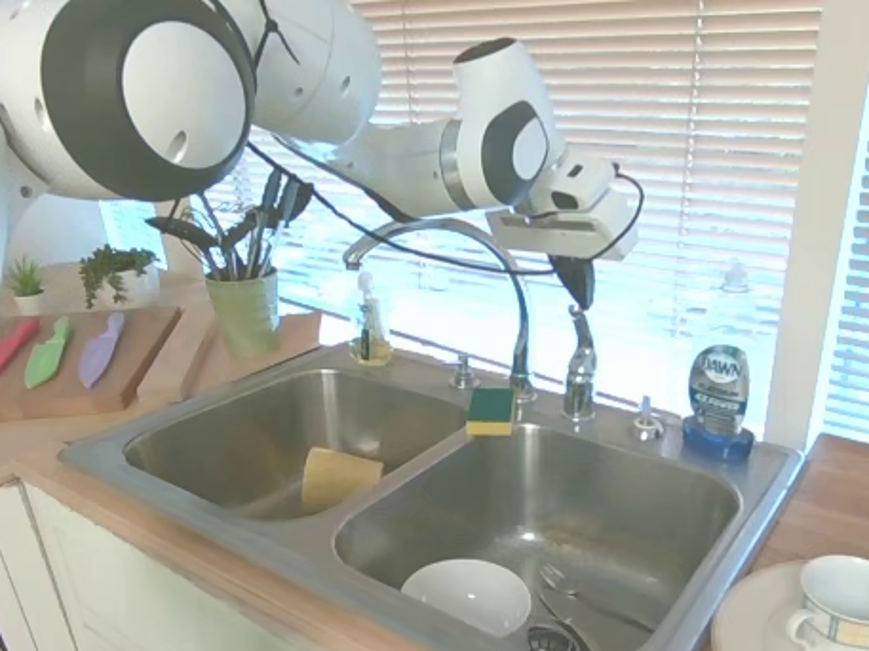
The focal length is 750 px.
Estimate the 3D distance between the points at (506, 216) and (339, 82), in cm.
40.9
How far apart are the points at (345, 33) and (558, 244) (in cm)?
41.8
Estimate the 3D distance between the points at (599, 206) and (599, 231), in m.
0.028
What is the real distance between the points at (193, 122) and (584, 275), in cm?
60.4
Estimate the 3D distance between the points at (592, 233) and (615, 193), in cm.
4.9
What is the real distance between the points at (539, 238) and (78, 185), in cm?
57.1
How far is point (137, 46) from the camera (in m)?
0.351
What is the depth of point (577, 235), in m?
0.847
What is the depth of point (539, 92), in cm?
75.2
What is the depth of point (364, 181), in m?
0.725
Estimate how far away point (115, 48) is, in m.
0.346
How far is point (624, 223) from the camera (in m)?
0.815
